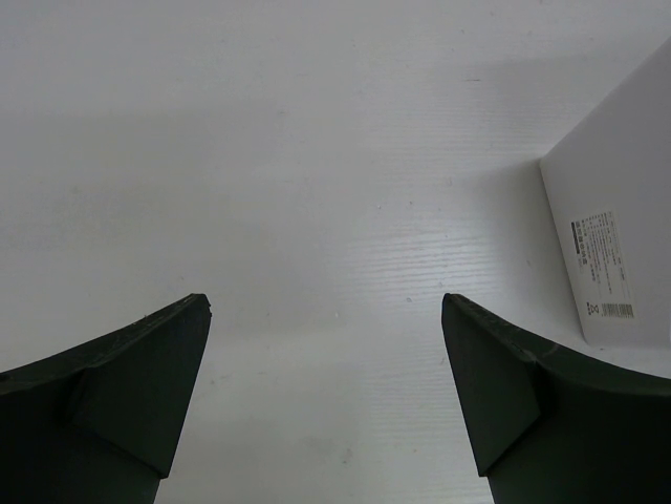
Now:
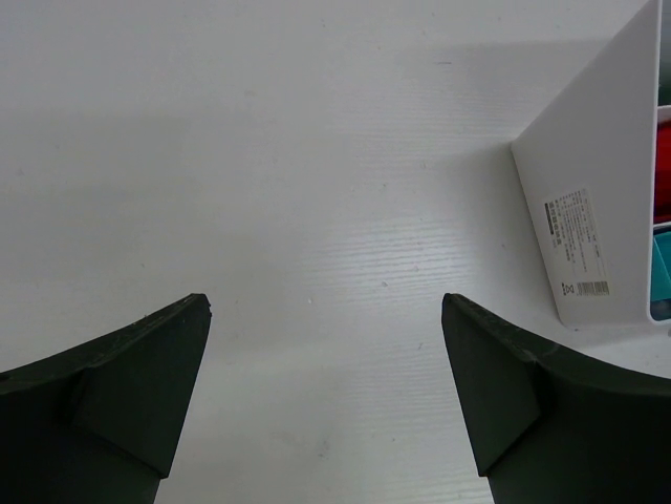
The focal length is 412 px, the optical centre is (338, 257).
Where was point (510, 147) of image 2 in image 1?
[538, 164]
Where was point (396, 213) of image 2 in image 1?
[422, 230]
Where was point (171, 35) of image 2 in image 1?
[210, 59]
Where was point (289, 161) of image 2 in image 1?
[319, 179]
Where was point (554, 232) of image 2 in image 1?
[580, 252]
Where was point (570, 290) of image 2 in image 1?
[595, 310]
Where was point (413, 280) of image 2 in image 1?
[437, 296]
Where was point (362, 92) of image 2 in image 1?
[390, 111]
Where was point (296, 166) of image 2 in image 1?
[325, 184]
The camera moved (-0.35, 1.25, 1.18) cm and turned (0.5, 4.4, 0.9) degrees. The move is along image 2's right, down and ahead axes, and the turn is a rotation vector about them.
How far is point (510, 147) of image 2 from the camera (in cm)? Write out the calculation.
Same point in image 1: (538, 164)
Lens distortion: small
Without the rotation = (538, 164) rotated by (-0.5, -4.4, -0.9) degrees = (499, 168)
Parallax in y = 168 - 147 = 21 px
Pixels from centre = 168 - 257 = -89 px
Depth = (focal length * move down - pixels from centre * move ahead) / parallax = (412 * 1.25 - (-89) * 1.18) / 21 = (515 - (-105.02)) / 21 = 620.02 / 21 = 29.5 cm
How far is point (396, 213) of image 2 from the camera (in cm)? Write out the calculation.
Same point in image 1: (422, 230)
Lens distortion: small
Without the rotation = (422, 230) rotated by (-0.5, -4.4, -0.9) degrees = (389, 233)
Parallax in y = 233 - 213 = 20 px
Pixels from centre = 233 - 257 = -24 px
Depth = (focal length * move down - pixels from centre * move ahead) / parallax = (412 * 1.25 - (-24) * 1.18) / 20 = (515 - (-28.32)) / 20 = 543.32 / 20 = 27.2 cm
